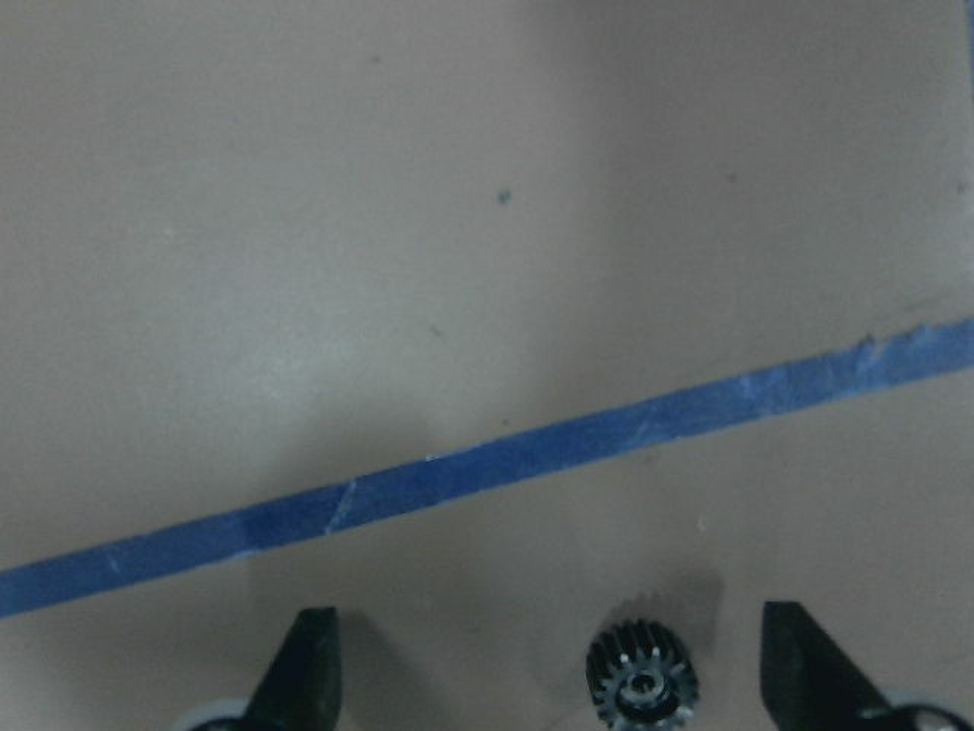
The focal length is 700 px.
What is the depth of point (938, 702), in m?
0.158
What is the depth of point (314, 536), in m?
0.142
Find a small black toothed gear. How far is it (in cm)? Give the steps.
Location: (641, 673)
Edges: (589, 691), (689, 664)
Span in the image = sqrt((689 - 589)**2 + (691 - 664)**2) = 104 px
Physical span ~ 2.1 cm
Depth = focal length * physical span / span in the image = 700 * 2.1 / 104 = 14.1 cm
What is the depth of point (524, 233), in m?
0.130
